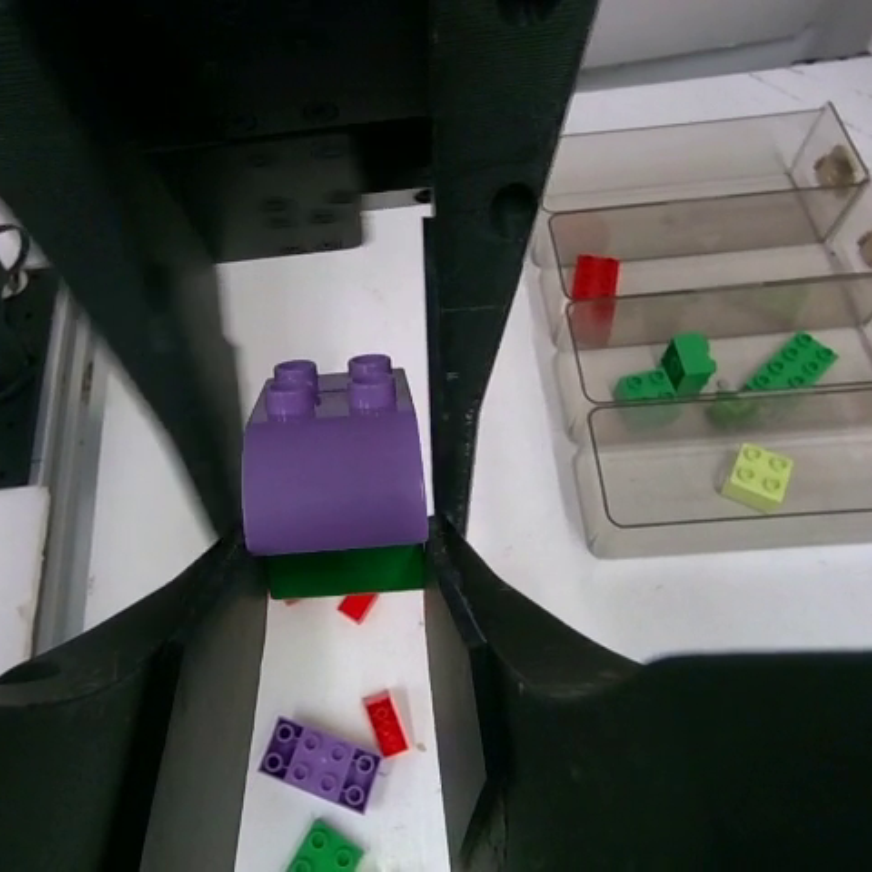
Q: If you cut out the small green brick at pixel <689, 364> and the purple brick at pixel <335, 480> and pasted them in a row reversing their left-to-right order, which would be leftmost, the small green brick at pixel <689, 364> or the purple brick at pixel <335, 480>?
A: The small green brick.
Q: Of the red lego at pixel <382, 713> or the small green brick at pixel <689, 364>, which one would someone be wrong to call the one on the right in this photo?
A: The red lego.
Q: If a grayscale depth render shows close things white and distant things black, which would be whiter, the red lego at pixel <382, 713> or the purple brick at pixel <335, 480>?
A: The purple brick.
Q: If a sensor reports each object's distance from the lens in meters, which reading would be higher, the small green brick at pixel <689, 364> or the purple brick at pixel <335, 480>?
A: The small green brick.
